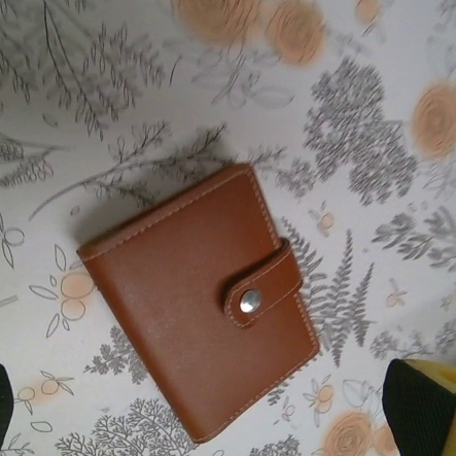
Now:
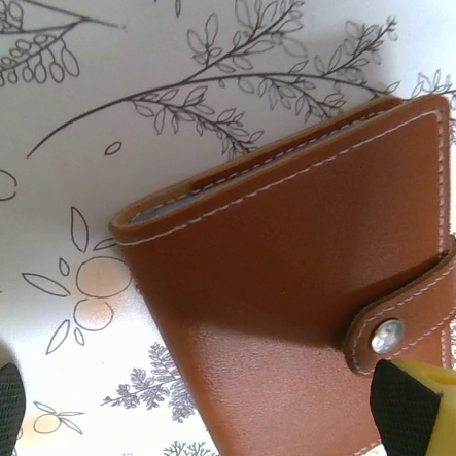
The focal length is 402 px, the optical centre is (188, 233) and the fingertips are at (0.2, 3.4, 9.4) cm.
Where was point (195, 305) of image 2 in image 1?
[128, 291]
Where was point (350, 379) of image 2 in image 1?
[234, 331]
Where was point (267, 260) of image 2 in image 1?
[166, 262]
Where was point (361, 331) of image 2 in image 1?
[231, 299]
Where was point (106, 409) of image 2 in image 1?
[87, 375]
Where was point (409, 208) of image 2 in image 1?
[246, 224]
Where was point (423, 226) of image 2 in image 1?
[259, 234]
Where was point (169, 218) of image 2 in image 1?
[106, 243]
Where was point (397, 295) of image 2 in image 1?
[251, 275]
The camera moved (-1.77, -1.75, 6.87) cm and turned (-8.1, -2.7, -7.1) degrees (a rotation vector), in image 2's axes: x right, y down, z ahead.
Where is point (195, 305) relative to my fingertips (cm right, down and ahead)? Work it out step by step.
Same point in image 1: (128, 291)
Lens distortion: small
With the camera's turn undone = (128, 291) rotated by (8.1, 2.7, 7.1) degrees = (145, 227)
Shift in y = 227 - 305 = -78 px
Pixels from centre = 227 - 233 = -6 px
Depth = (focal length · move down - pixels from centre · move ahead) / shift = (402 · (-1.75) - (-6) · 6.87) / (-78) = (-703.5 - (-41.22)) / (-78) = -662.28 / (-78) = 8.5 cm
Right of the camera = (x - centre x) · depth / focal length = (195 - 188) · 8.5 / 402 = 0.1 cm
Down from the camera = (y - centre y) · depth / focal length = (305 - 233) · 8.5 / 402 = 1.5 cm
Offset = (right, down, depth) - fingertips = (0.1, 1.5, 8.5) - (0.2, 3.4, 9.4) = (-0.1, -1.9, -0.9) cm
Between the fingers? no
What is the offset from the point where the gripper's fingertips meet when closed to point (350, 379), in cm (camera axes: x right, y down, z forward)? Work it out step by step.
Same point in image 1: (234, 331)
Lens distortion: small
With the camera's turn undone = (234, 331) rotated by (8.1, 2.7, 7.1) degrees = (243, 279)
Shift in x = 243 - 350 = -107 px
Pixels from centre = 243 - 188 = 55 px
Depth = (focal length · move right - pixels from centre · move ahead) / shift = (402 · (-1.77) - 55 · 6.87) / (-107) = (-711.54 - 377.85) / (-107) = -1089.39 / (-107) = 10.2 cm
Right of the camera = (x - centre x) · depth / focal length = (350 - 188) · 10.2 / 402 = 4.1 cm
Down from the camera = (y - centre y) · depth / focal length = (379 - 233) · 10.2 / 402 = 3.7 cm
Offset = (right, down, depth) - fingertips = (4.1, 3.7, 10.2) - (0.2, 3.4, 9.4) = (3.9, 0.3, 0.8) cm
Between the fingers? maybe
